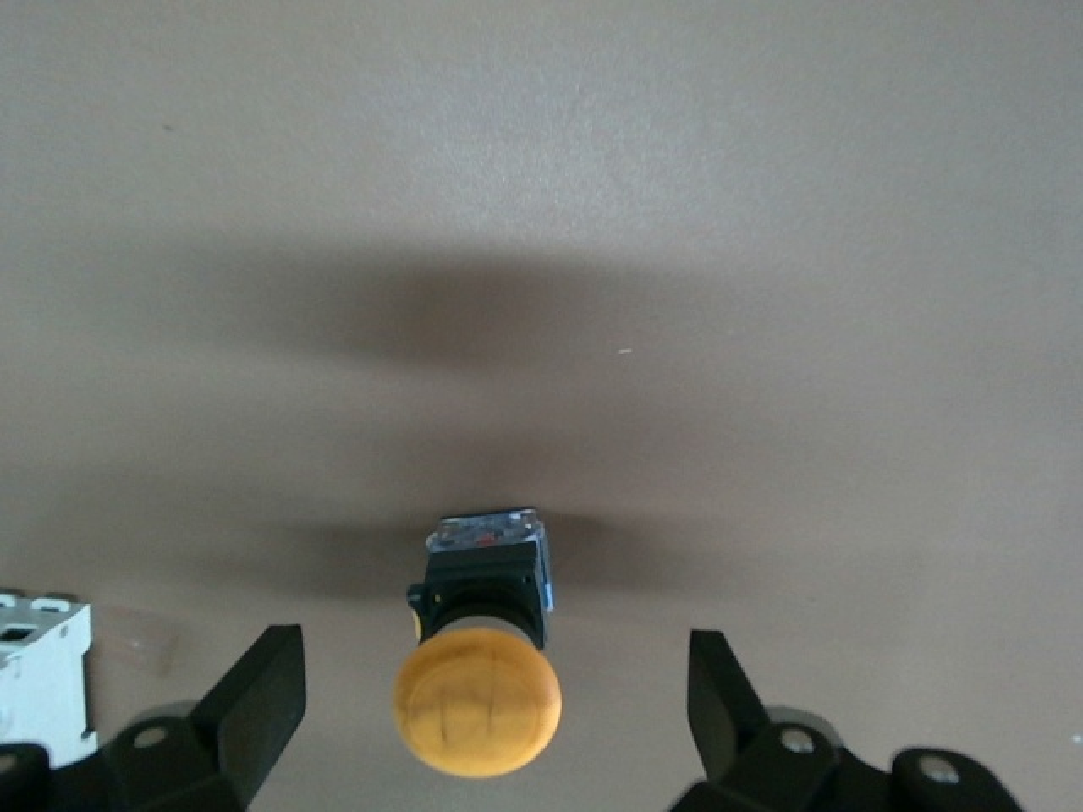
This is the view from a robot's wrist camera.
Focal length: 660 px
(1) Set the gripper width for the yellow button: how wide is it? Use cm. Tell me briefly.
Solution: Looks like 4 cm.
